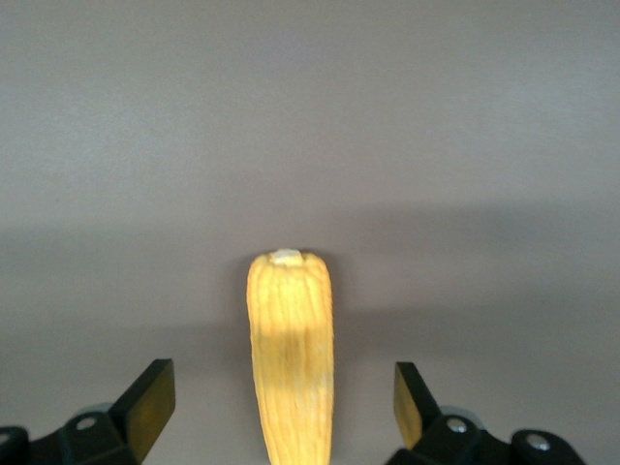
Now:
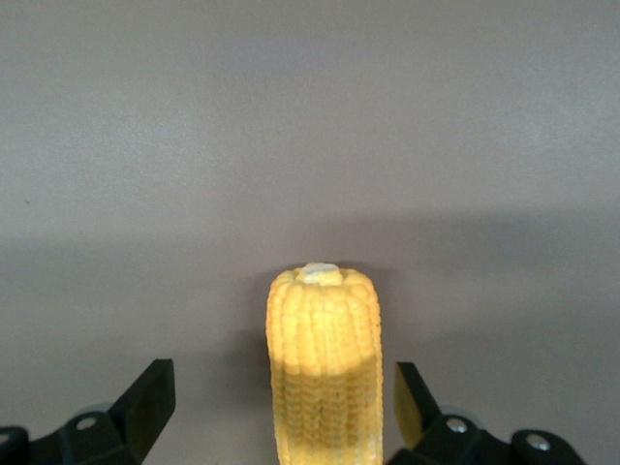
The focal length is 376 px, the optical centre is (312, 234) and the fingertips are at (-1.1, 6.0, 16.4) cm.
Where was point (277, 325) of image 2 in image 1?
[254, 295]
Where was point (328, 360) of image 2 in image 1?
[291, 319]
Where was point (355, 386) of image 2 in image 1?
[312, 343]
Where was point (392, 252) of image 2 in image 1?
[344, 240]
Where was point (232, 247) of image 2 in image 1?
[220, 235]
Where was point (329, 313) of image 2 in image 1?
[292, 285]
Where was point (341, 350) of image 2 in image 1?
[300, 312]
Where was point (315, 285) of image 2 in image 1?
[282, 265]
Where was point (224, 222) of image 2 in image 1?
[213, 212]
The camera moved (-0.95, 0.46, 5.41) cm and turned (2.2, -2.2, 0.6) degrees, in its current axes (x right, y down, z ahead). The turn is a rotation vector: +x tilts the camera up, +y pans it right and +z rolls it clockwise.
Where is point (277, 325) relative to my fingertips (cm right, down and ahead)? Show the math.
Match in image 1: (254, 295)
Lens distortion: small
Without the rotation = (254, 295) rotated by (-2.2, 2.2, -0.6) degrees = (269, 310)
Parallax in y = 310 - 325 = -15 px
Pixels from centre = 310 - 234 = 76 px
Depth = (focal length * move down - pixels from centre * move ahead) / parallax = (376 * 0.46 - 76 * 5.41) / (-15) = (172.96 - 411.16) / (-15) = -238.2 / (-15) = 15.9 cm
Right of the camera = (x - centre x) * depth / focal length = (277 - 312) * 15.9 / 376 = -1.5 cm
Down from the camera = (y - centre y) * depth / focal length = (325 - 234) * 15.9 / 376 = 3.8 cm
Offset = (right, down, depth) - fingertips = (-1.5, 3.8, 15.9) - (-1.1, 6.0, 16.4) = (-0.4, -2.2, -0.5) cm
Is that point where the fingertips would close? no
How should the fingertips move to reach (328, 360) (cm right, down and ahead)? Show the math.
Match in image 1: (291, 319)
Lens distortion: small
Without the rotation = (291, 319) rotated by (-2.2, 2.2, -0.6) degrees = (306, 334)
Parallax in y = 334 - 360 = -26 px
Pixels from centre = 334 - 234 = 100 px
Depth = (focal length * move down - pixels from centre * move ahead) / parallax = (376 * 0.46 - 100 * 5.41) / (-26) = (172.96 - 541) / (-26) = -368.04 / (-26) = 14.2 cm
Right of the camera = (x - centre x) * depth / focal length = (328 - 312) * 14.2 / 376 = 0.6 cm
Down from the camera = (y - centre y) * depth / focal length = (360 - 234) * 14.2 / 376 = 4.8 cm
Offset = (right, down, depth) - fingertips = (0.6, 4.8, 14.2) - (-1.1, 6.0, 16.4) = (1.7, -1.2, -2.2) cm
Is that point where the fingertips would close? maybe
